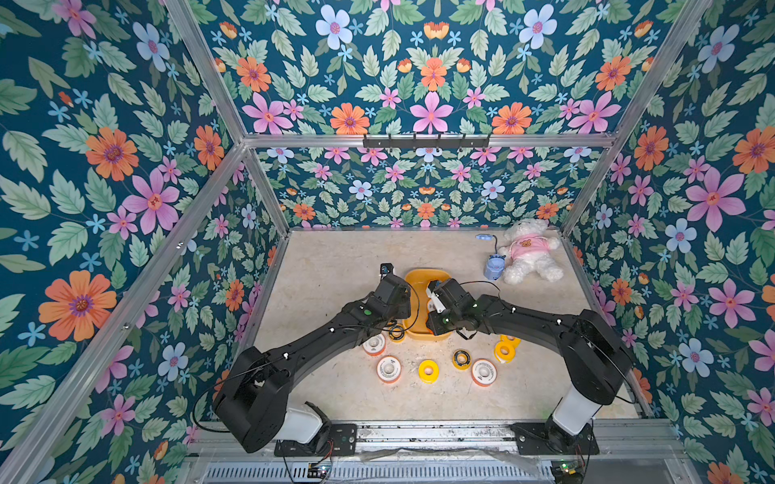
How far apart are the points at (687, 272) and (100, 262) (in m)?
1.272
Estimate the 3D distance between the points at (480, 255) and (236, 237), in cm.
85.8
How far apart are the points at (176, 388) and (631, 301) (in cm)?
128.4
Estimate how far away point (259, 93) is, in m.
0.848
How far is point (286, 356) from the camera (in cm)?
46.8
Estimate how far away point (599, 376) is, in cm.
45.8
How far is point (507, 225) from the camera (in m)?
1.241
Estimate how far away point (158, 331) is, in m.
0.668
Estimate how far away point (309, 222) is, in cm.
124.0
